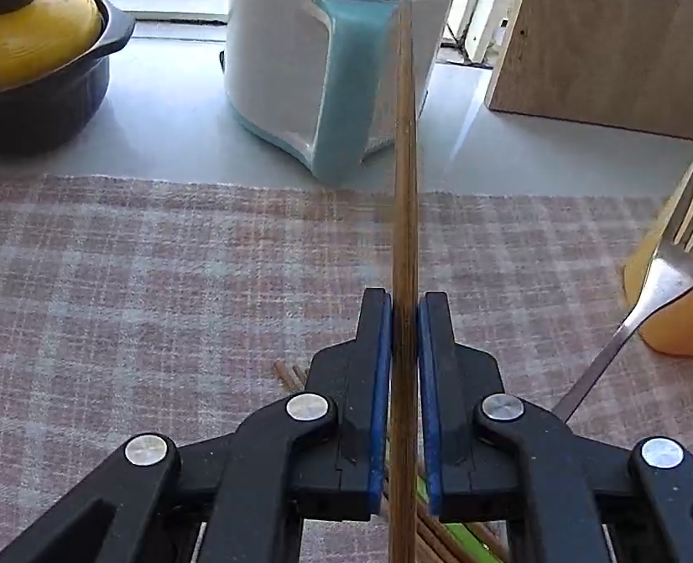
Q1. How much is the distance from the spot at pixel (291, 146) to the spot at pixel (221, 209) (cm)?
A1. ~7.2cm

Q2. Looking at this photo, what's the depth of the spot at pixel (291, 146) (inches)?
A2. ~14.5in

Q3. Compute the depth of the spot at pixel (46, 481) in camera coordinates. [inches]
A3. ~8.8in

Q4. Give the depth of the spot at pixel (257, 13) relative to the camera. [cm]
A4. ~30.1cm

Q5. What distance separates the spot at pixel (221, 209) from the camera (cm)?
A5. ~34.3cm

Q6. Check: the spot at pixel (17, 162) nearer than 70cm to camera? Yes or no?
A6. Yes

